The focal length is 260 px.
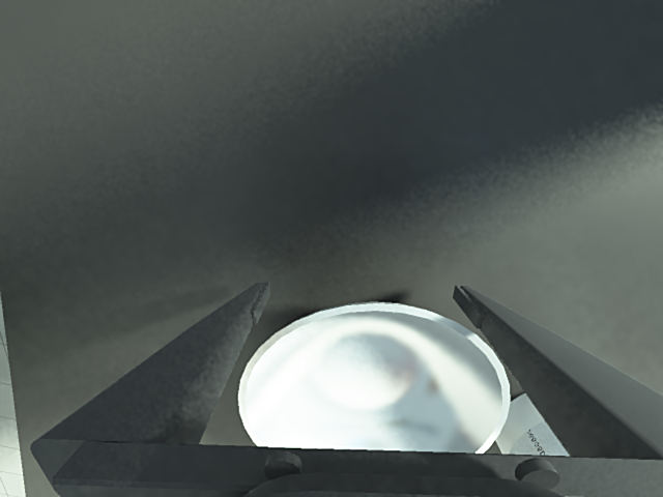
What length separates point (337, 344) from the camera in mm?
127

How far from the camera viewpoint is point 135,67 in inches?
3.53

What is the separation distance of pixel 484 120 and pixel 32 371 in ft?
0.845

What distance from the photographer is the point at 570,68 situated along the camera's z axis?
8.5cm

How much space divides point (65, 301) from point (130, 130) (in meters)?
0.095

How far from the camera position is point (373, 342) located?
0.413 ft

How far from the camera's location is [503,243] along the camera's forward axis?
0.109 metres

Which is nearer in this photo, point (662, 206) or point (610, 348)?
point (662, 206)

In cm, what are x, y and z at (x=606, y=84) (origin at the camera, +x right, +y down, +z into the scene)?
(9.1, -5.4, 8.6)

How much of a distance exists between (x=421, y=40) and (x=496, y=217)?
6.9 cm

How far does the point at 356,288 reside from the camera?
120 mm

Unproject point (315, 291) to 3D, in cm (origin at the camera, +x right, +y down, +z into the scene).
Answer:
(-0.7, 2.0, 12.1)

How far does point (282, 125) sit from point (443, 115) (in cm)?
5.7

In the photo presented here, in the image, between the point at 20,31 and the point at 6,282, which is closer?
the point at 20,31

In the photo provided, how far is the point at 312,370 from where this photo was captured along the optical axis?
0.134 metres

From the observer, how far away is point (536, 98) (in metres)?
0.089

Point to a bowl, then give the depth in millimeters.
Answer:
(375, 383), 136 millimeters

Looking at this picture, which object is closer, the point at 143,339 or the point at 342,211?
the point at 342,211
